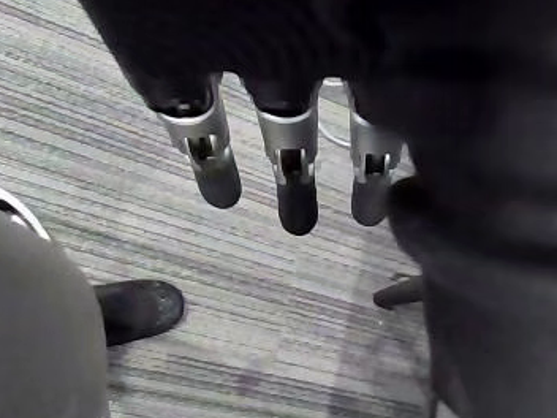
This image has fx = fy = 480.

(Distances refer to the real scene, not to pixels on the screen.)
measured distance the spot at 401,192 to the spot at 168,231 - 55.9 cm
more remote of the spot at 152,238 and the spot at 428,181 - the spot at 152,238
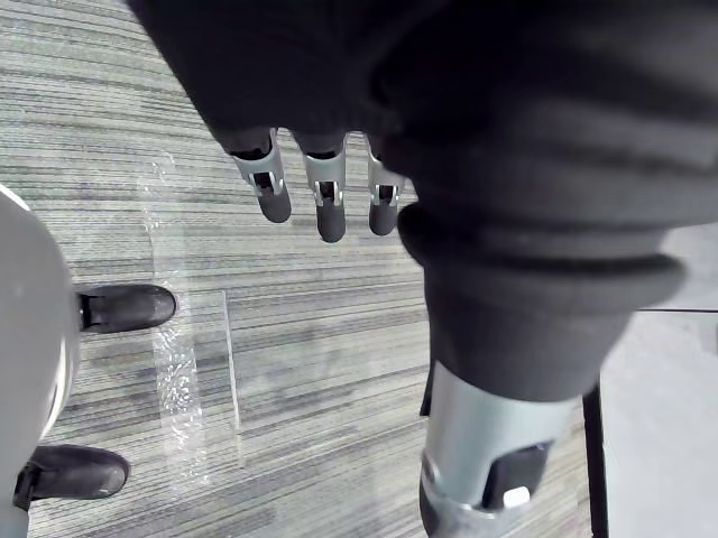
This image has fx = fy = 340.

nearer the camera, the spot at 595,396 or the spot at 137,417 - the spot at 137,417
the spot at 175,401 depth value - 52.5 cm
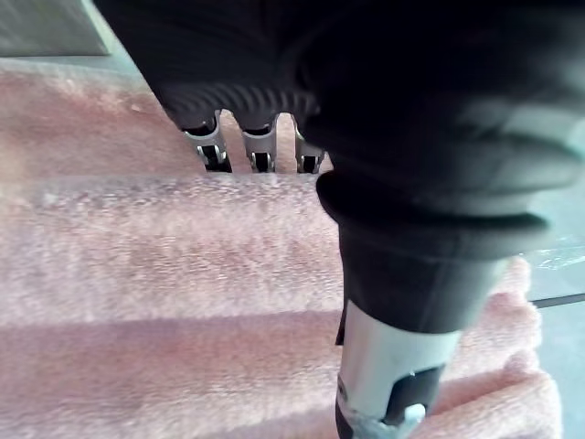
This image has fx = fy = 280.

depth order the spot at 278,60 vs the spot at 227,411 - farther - the spot at 227,411
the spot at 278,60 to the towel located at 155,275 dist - 10.2 cm
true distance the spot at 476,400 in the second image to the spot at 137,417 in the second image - 59.5 cm
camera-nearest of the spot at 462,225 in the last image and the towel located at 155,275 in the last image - the spot at 462,225 in the last image
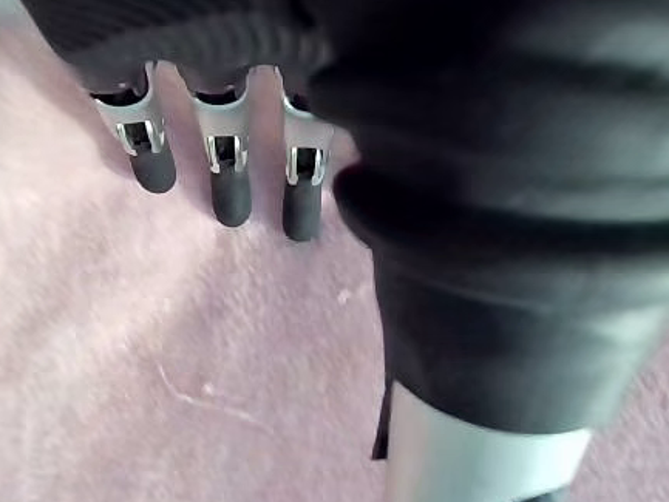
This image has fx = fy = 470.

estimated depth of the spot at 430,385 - 6.5 cm
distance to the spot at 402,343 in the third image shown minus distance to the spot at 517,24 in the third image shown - 2.7 cm
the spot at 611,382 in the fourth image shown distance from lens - 6.4 cm
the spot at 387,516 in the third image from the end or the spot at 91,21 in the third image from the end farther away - the spot at 387,516 in the third image from the end
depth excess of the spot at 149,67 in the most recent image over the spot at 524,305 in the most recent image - 6.4 cm
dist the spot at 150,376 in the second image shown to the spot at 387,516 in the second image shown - 54.2 cm
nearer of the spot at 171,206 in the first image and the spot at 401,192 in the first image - the spot at 401,192 in the first image
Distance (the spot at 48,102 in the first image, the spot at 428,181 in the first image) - 61.6 cm
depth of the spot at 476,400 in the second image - 6.4 cm
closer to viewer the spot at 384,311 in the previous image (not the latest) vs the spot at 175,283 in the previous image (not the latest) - the spot at 384,311 in the previous image (not the latest)
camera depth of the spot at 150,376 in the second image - 51.0 cm
